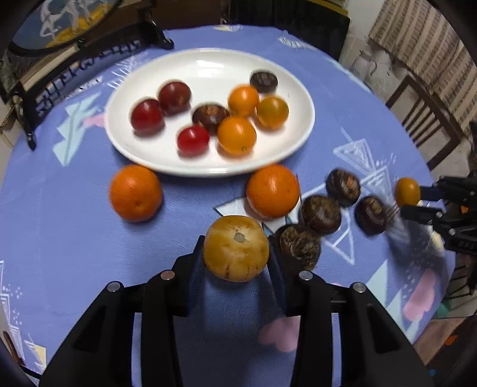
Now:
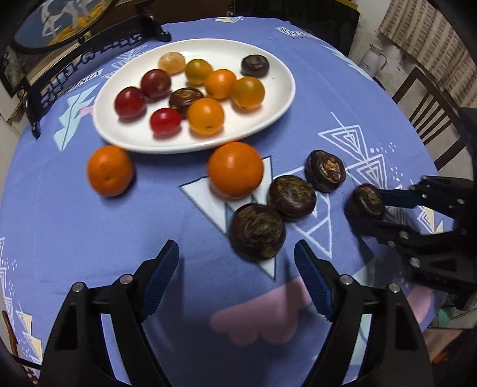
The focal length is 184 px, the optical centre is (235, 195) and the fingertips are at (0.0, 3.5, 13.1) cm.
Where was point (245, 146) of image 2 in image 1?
[286, 169]
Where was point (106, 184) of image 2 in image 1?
[138, 209]
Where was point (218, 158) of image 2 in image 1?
[261, 183]
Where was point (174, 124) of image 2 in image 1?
[202, 143]
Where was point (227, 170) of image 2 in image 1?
[272, 195]
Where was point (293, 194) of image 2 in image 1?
[325, 212]
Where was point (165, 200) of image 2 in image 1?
[201, 223]
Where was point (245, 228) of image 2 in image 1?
[290, 247]
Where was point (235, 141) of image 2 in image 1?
[275, 165]
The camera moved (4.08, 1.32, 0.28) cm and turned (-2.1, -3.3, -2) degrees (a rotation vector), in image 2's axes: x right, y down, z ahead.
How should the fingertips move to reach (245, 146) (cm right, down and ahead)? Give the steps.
Match in image 1: (286, 169)
Lens distortion: small
Without the rotation = (286, 169) rotated by (2.1, 3.3, 2) degrees = (299, 164)
Parallax in x = 299 - 245 = 54 px
Pixels from centre = 299 - 235 = 64 px
Depth = (focal length · move right - pixels from centre · move ahead) / parallax = (184 · 4.08 - 64 · 0.28) / 54 = (750.72 - 17.92) / 54 = 732.8 / 54 = 13.6 cm
Right of the camera ≈ 0.8 cm
Down from the camera ≈ -3.8 cm
From the fingertips = (right, down, depth) - fingertips = (0.8, -3.8, 13.6) - (0.0, 3.5, 13.1) = (0.8, -7.3, 0.5) cm
Between the fingers? no
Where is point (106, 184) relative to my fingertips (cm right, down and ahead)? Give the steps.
Match in image 1: (138, 209)
Lens distortion: too large to triangulate
Depth ≈ 12.6 cm
Right of the camera ≈ -10.8 cm
Down from the camera ≈ -1.0 cm
From the fingertips = (right, down, depth) - fingertips = (-10.8, -1.0, 12.6) - (0.0, 3.5, 13.1) = (-10.8, -4.5, -0.5) cm
Between the fingers? no
